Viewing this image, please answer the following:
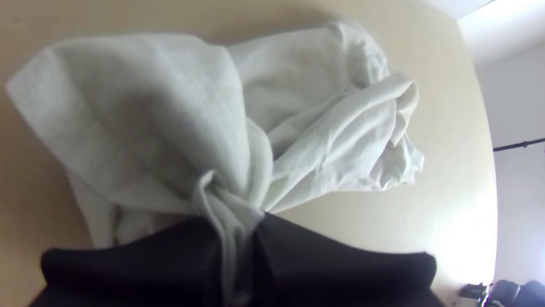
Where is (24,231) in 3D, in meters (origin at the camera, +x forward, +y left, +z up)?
(0.150, 0.202, -0.069)

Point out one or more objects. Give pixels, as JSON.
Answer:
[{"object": "t-shirt", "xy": [152, 114]}]

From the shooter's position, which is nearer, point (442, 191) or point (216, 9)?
point (216, 9)

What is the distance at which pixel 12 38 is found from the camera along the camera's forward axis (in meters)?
0.15

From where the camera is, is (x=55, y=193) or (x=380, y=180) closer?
(x=55, y=193)

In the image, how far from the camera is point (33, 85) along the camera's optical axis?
0.11 m

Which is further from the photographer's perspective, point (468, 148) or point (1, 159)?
point (468, 148)

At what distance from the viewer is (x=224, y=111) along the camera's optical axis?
11.9cm

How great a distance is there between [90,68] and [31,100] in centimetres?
4.7

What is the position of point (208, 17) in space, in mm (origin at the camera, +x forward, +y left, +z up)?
(251, 63, 141)

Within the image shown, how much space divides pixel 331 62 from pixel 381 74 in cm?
7.7

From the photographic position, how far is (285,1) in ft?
0.98

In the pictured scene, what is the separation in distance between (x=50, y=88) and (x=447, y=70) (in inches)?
25.35

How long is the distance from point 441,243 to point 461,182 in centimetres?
13.6

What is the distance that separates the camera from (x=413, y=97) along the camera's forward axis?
0.30 meters

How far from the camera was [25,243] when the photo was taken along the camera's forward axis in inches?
5.86

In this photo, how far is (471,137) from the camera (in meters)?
0.50

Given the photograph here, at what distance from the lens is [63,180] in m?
0.17
